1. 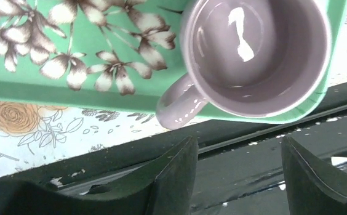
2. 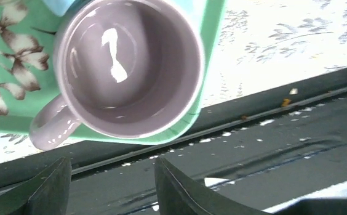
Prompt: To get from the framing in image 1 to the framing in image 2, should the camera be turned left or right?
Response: right

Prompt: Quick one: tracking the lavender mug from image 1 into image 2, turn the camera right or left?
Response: left

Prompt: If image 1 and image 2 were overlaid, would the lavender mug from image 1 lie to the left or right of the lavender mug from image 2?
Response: right

